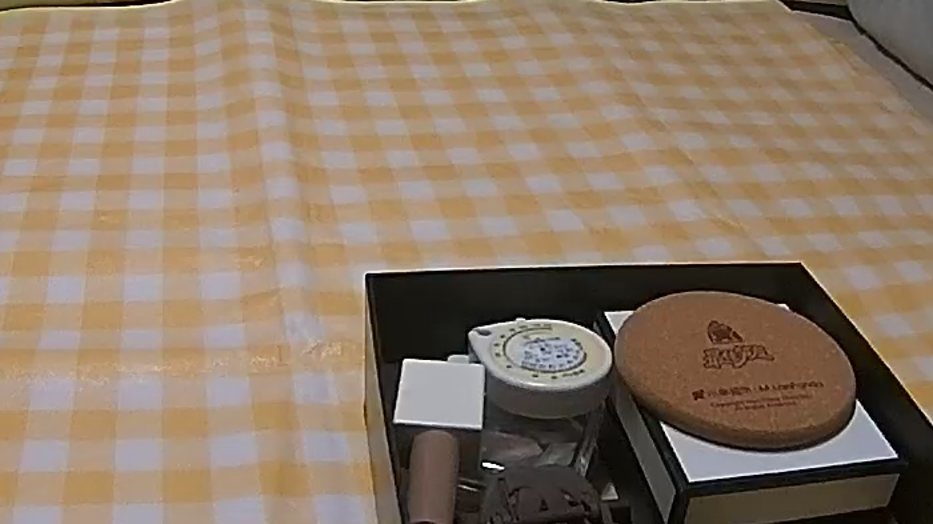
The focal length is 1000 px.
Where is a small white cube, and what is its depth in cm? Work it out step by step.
Pixel: (439, 394)
Endpoints: (395, 389), (483, 397)
Apparent size = sqrt((483 - 395)^2 + (397 - 389)^2) = 88 px
True size: about 3.2 cm
Distance = focal length * true size / apparent size = 1000 * 3.2 / 88 = 36.4 cm
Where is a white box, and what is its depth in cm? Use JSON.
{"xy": [789, 471], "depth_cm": 32.6}
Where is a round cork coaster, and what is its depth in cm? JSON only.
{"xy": [736, 367], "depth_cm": 36.4}
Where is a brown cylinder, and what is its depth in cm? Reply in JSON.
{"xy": [436, 478], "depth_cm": 32.3}
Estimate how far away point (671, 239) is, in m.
0.547
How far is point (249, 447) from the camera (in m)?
0.408
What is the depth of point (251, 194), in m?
0.565
